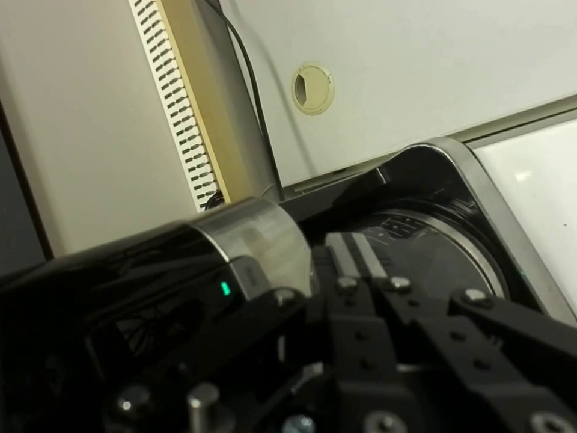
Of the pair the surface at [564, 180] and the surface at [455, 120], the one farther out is the surface at [455, 120].
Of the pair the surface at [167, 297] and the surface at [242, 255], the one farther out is the surface at [242, 255].
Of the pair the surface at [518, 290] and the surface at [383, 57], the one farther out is the surface at [383, 57].
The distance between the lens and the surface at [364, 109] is 0.554 meters.
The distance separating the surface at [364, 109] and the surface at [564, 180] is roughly 0.268 meters.
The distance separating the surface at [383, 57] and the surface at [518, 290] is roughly 0.318 meters.
